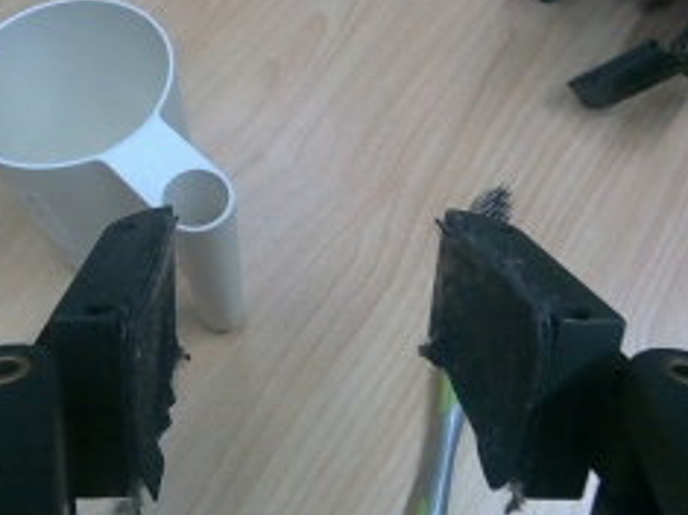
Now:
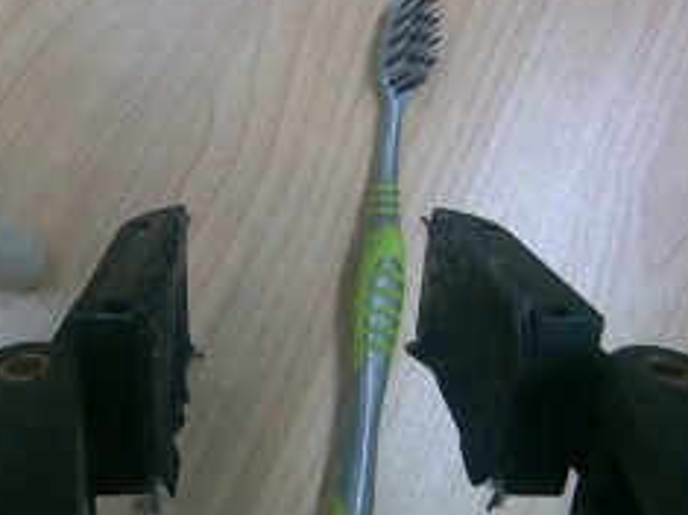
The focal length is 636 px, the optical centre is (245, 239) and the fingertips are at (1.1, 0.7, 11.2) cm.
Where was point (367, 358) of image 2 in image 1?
[450, 406]
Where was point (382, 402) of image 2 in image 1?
[458, 438]
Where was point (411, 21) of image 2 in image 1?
[493, 205]
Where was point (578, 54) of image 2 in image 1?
[603, 243]
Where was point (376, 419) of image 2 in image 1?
[453, 449]
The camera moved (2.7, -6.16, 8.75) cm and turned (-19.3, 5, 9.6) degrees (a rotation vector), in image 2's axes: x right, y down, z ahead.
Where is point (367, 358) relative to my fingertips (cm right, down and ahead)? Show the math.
Match in image 1: (450, 406)
Lens distortion: small
Without the rotation = (450, 406) rotated by (19.3, -5, -9.6) degrees = (392, 157)
Disparity in y = 157 - 358 = -201 px
Pixels from centre = 157 - 239 = -82 px
Depth = (focal length · move down - pixels from centre · move ahead) / disparity = (636 · (-6.16) - (-82) · 8.75) / (-201) = (-3917.76 - (-717.5)) / (-201) = -3200.26 / (-201) = 15.9 cm
Right of the camera = (x - centre x) · depth / focal length = (367 - 245) · 15.9 / 636 = 3.0 cm
Down from the camera = (y - centre y) · depth / focal length = (358 - 239) · 15.9 / 636 = 3.0 cm
Offset = (right, down, depth) - fingertips = (3.0, 3.0, 15.9) - (1.1, 0.7, 11.2) = (1.9, 2.3, 4.7) cm
Would closing now pinch that exact spot? no
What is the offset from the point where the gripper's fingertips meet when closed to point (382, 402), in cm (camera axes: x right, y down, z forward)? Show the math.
Match in image 1: (458, 438)
Lens distortion: small
Without the rotation = (458, 438) rotated by (19.3, -5, -9.6) degrees = (402, 185)
Disparity in y = 185 - 402 = -217 px
Pixels from centre = 185 - 239 = -54 px
Depth = (focal length · move down - pixels from centre · move ahead) / disparity = (636 · (-6.16) - (-54) · 8.75) / (-217) = (-3917.76 - (-472.5)) / (-217) = -3445.26 / (-217) = 15.9 cm
Right of the camera = (x - centre x) · depth / focal length = (382 - 245) · 15.9 / 636 = 3.4 cm
Down from the camera = (y - centre y) · depth / focal length = (402 - 239) · 15.9 / 636 = 4.1 cm
Offset = (right, down, depth) - fingertips = (3.4, 4.1, 15.9) - (1.1, 0.7, 11.2) = (2.3, 3.4, 4.7) cm
Would closing now pinch that exact spot? no
